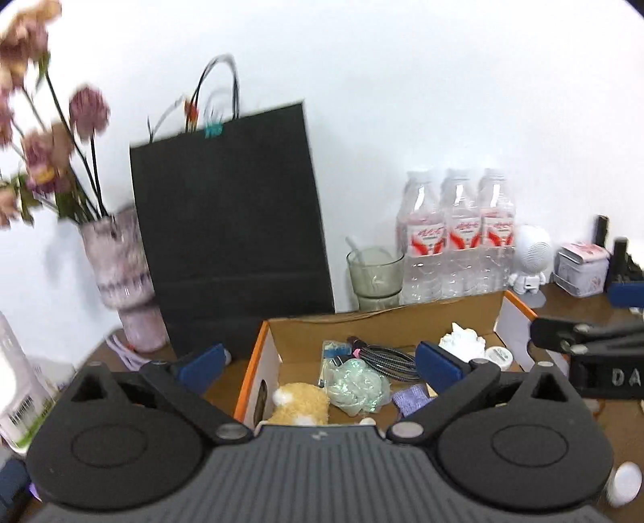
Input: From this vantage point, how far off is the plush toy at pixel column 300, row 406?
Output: 25.2 centimeters.
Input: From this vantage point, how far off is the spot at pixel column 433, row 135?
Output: 39.9 centimeters.
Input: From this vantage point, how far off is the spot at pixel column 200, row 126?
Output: 33.2 centimeters.
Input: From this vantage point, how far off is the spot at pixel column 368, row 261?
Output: 45.8 centimeters.
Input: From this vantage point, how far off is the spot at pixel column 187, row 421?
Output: 6.1 centimeters.
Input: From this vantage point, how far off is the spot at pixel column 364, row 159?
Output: 42.1 centimeters.
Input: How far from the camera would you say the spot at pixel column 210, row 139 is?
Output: 32.6 centimeters.
